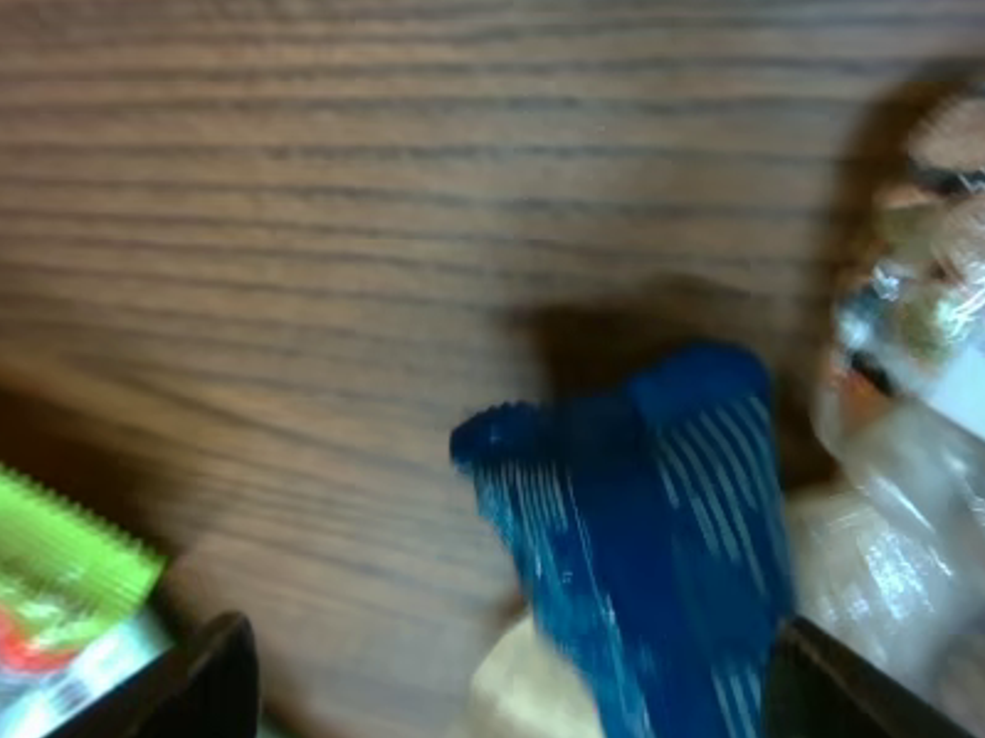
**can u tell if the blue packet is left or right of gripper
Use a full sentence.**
Horizontally, the blue packet is offset from the gripper to the right.

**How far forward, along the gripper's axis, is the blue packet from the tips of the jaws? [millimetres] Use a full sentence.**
Depth-wise, along the approach, the blue packet lies in front of the fingers by 46 millimeters.

